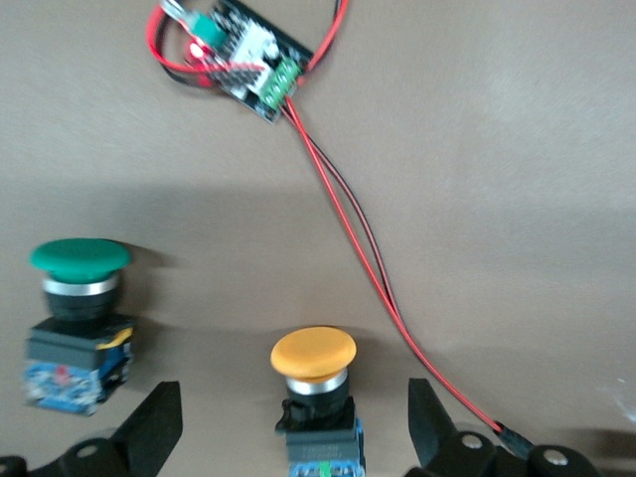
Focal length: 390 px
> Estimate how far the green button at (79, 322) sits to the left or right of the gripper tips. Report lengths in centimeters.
Left 10.3 centimeters.
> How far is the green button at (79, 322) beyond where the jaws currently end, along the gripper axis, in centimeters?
About 1.6 centimeters.
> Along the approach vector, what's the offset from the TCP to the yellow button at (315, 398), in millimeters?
About 7 millimeters.
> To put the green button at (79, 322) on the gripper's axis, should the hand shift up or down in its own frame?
Up.
